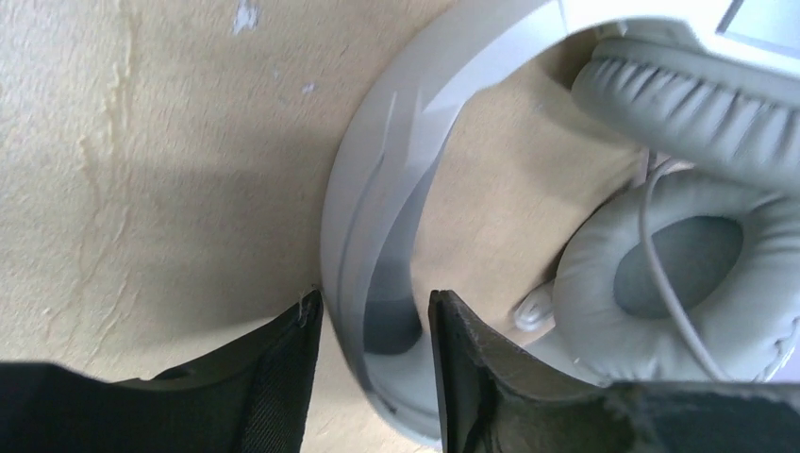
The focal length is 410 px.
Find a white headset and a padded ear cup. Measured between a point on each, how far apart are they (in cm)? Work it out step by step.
White headset: pixel (487, 37), depth ≈ 8.8 cm
Padded ear cup: pixel (704, 108), depth ≈ 10.0 cm
Offset across the image ≈ 5.8 cm
Depth offset = 10.0 - 8.8 = 1.2 cm
Straight-line distance = √(offset across the image² + depth offset²) = √(5.8² + 1.2²) = 5.9 cm
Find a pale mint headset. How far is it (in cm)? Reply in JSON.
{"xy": [712, 47], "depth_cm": 8.9}
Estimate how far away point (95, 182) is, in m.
0.099
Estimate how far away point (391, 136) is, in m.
0.100
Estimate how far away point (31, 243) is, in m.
0.098
